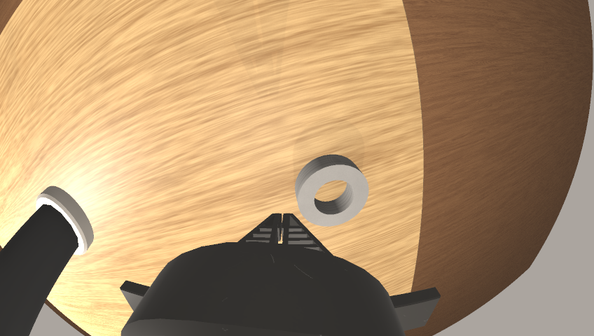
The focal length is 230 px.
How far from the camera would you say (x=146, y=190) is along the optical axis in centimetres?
17.0

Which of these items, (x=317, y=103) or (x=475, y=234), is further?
(x=475, y=234)

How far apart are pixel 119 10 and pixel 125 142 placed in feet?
0.35

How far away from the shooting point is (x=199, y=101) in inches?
5.74

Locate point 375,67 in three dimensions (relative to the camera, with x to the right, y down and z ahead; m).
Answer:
(0.058, -0.074, 0.150)

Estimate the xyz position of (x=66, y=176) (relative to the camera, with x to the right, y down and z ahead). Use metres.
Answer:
(-0.239, 0.009, 0.150)

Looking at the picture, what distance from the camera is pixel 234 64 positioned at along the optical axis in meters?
0.14

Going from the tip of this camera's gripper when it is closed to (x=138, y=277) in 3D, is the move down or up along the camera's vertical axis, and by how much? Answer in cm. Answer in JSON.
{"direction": "down", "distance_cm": 10.8}

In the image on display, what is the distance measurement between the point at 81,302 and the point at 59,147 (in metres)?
0.37

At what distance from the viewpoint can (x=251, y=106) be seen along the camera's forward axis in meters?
0.15

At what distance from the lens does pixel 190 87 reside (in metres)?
0.14

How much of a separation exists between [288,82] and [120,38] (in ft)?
0.44

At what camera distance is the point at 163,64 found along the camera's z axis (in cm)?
13.0

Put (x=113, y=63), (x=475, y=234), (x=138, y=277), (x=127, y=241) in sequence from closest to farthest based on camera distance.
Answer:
(x=113, y=63), (x=127, y=241), (x=138, y=277), (x=475, y=234)

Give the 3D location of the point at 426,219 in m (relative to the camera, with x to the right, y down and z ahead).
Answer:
(0.853, 0.338, 1.308)

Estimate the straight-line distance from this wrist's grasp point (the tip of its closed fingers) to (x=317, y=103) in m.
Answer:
0.08

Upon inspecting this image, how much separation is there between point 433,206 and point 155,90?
5.004 ft

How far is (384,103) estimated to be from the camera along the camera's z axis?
0.16m

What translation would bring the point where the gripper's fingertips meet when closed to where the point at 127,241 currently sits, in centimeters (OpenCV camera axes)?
(-17.6, 4.8, 5.1)

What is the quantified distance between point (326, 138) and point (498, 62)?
1.50m

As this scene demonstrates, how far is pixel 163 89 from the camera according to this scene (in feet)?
0.45

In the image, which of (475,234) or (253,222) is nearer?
(253,222)

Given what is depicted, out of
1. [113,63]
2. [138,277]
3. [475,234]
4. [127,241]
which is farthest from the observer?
[475,234]

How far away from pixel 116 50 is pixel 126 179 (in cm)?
10.9

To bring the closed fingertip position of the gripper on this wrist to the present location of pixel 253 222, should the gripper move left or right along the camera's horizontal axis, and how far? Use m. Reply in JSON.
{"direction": "left", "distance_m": 0.030}

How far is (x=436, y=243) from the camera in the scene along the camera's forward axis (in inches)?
57.51

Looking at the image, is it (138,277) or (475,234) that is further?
(475,234)
